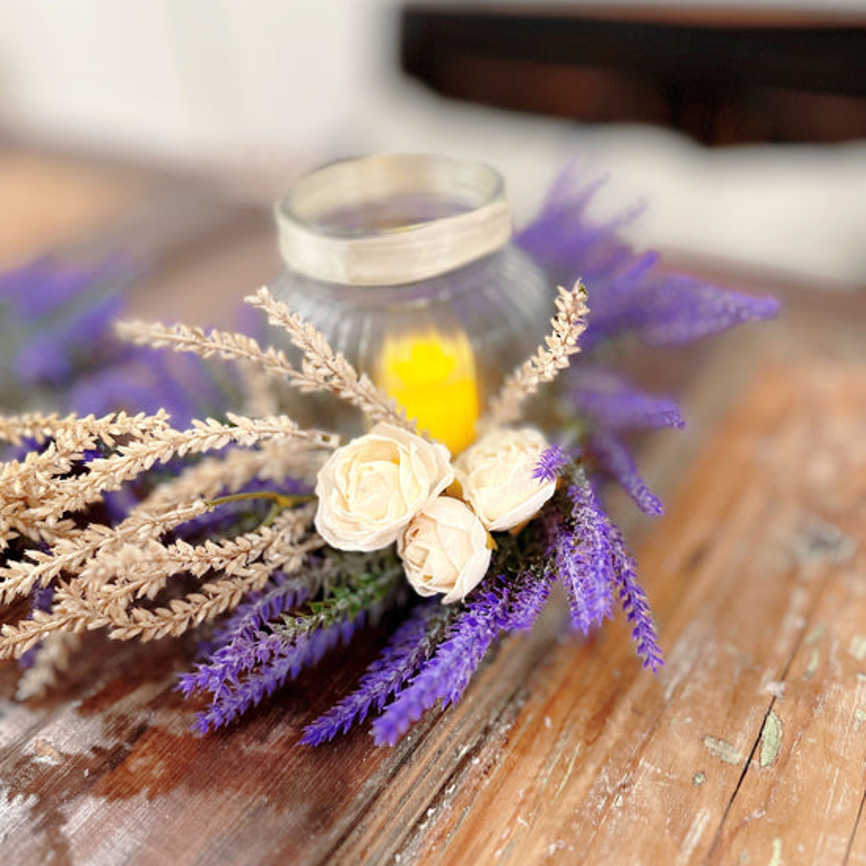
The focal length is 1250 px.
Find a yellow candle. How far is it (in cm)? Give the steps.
Location: (433, 383)
Edge pixels: (402, 333), (471, 443)
Size in pixels = √((471 − 402)² + (443 − 333)²) = 130 px
Physical size ≈ 4.8 cm
Distance from the camera = focal length × physical size / size in pixels = 1250 × 4.8 / 130 = 46.2 cm
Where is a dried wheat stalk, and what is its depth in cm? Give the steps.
Location: (542, 358)
Edge pixels: (495, 425), (584, 288)
Size in pixels = √((584 − 495)² + (425 − 288)²) = 163 px
Physical size ≈ 5.4 cm
Distance from the camera = focal length × physical size / size in pixels = 1250 × 5.4 / 163 = 41.4 cm
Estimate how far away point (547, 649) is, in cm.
45.5
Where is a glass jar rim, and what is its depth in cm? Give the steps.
Location: (391, 240)
Edge pixels: (281, 230), (507, 208)
Size in pixels = √((507 − 281)² + (230 − 208)²) = 227 px
Physical size ≈ 8.3 cm
Distance from the camera = focal length × physical size / size in pixels = 1250 × 8.3 / 227 = 45.7 cm
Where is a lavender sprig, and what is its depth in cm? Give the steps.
Location: (290, 641)
Edge pixels: (196, 721), (402, 569)
Size in pixels = √((402 − 196)² + (721 − 569)²) = 256 px
Physical size ≈ 8.7 cm
Distance from the camera = focal length × physical size / size in pixels = 1250 × 8.7 / 256 = 42.5 cm
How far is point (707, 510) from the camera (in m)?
0.519
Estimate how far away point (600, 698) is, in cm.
43.6
